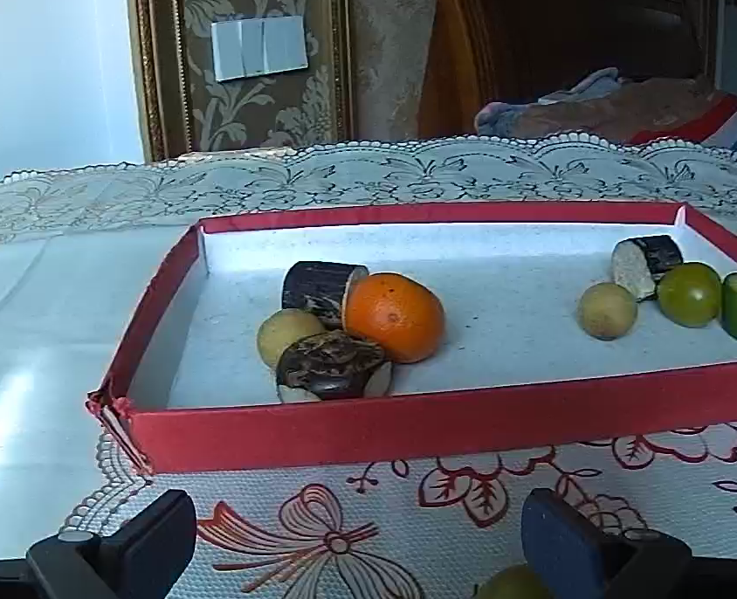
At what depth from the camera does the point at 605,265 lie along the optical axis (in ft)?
1.246

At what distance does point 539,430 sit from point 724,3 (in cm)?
367.7

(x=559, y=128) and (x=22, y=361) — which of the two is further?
(x=559, y=128)

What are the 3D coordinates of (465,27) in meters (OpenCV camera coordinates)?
(0.186, -0.522, 1.169)

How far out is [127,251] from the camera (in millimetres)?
415

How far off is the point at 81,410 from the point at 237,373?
0.233 feet

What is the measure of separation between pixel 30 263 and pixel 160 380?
0.710ft

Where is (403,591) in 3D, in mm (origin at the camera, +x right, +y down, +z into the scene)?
(11, 85, 178)

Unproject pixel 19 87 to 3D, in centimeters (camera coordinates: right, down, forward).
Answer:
(-45.6, -28.7, 74.5)

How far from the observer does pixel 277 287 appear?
0.362 meters

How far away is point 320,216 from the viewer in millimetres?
380

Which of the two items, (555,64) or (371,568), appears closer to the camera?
(371,568)

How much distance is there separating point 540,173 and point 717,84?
3255 mm

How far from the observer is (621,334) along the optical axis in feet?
0.969

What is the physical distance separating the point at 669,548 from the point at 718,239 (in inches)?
12.83

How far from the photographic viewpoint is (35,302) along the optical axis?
1.167ft

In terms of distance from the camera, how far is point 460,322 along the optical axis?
1.058 ft

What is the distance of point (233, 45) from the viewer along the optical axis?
89.6 cm

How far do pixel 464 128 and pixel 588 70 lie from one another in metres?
0.570

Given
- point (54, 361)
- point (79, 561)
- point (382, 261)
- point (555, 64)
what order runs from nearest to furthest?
1. point (79, 561)
2. point (54, 361)
3. point (382, 261)
4. point (555, 64)

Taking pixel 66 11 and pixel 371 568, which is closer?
pixel 371 568

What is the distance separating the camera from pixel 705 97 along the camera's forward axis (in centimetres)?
166.5

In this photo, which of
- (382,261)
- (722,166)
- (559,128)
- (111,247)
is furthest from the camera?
(559,128)
